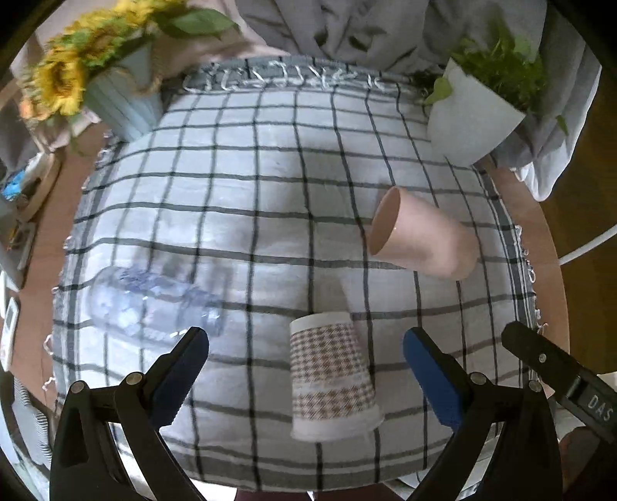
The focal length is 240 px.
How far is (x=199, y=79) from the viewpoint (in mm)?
315

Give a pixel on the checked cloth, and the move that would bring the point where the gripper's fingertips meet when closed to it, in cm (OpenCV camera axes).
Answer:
(247, 200), offset (-6.6, -10.4, 12.6)

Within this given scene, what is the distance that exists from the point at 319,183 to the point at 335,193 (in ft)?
0.076

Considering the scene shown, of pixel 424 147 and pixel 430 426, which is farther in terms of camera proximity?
pixel 424 147

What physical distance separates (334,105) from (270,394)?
416mm

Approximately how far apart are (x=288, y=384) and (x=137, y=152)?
39.1 cm

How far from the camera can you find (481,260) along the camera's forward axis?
0.252m

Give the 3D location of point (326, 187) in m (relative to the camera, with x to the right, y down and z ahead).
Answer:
(0.024, -0.088, 0.269)

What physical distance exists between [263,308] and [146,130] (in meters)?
0.363

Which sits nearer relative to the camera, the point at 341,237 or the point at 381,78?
the point at 341,237

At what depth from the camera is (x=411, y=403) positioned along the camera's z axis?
0.633ft

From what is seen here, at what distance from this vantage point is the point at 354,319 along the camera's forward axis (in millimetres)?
221

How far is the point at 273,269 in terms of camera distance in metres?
0.232

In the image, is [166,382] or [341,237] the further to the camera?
[341,237]

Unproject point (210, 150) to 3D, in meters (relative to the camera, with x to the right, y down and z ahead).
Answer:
(-0.131, -0.154, 0.282)

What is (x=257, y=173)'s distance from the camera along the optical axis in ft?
0.890

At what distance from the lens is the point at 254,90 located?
1.105ft

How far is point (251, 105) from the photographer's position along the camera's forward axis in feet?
1.054
